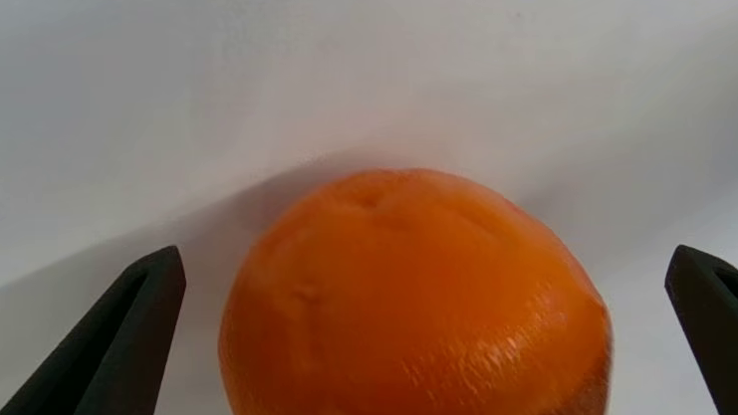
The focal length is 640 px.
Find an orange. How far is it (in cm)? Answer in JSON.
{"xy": [415, 364], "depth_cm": 9.7}
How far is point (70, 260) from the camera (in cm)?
14.0
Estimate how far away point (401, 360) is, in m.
0.098
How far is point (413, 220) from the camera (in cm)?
10.9
